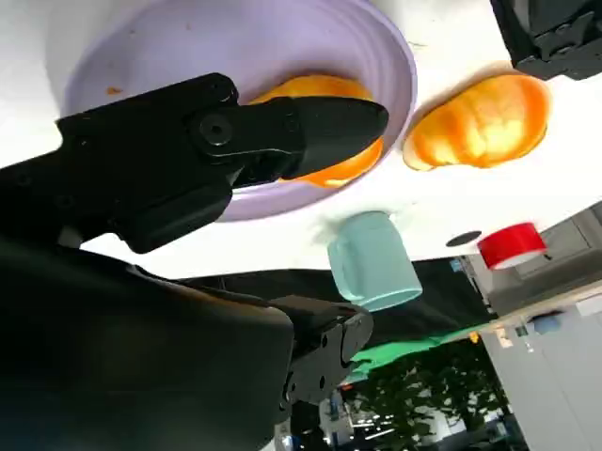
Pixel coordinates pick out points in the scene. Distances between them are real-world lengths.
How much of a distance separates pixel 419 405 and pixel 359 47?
4.666 metres

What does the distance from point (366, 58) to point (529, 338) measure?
2378mm

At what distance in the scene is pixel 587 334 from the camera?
1.789m

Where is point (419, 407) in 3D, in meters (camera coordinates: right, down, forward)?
(1.351, 2.056, 4.202)

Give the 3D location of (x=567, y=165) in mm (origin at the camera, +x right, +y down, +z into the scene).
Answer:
(310, -73, 425)

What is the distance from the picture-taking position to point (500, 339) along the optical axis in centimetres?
215.5

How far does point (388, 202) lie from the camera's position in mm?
401

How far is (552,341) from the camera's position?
6.424 feet

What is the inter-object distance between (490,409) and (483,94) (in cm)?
458.5

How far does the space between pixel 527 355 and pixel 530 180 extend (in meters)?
2.117

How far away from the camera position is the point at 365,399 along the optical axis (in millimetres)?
4422

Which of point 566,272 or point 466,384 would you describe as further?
point 466,384

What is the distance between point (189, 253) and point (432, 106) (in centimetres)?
28.2

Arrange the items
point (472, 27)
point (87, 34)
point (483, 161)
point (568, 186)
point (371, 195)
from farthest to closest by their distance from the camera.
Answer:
point (568, 186)
point (371, 195)
point (483, 161)
point (472, 27)
point (87, 34)

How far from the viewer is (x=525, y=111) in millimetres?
242

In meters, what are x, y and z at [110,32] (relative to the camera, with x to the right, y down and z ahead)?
(-0.087, -0.090, 0.166)

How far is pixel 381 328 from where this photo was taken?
0.888 m

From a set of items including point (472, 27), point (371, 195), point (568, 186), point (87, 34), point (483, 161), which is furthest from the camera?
point (568, 186)

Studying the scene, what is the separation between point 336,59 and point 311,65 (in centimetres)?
1.4

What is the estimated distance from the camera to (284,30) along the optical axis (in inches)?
7.11

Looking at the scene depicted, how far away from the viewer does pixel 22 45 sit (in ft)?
0.536

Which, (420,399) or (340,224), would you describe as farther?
(420,399)

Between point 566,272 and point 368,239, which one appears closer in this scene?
point 368,239
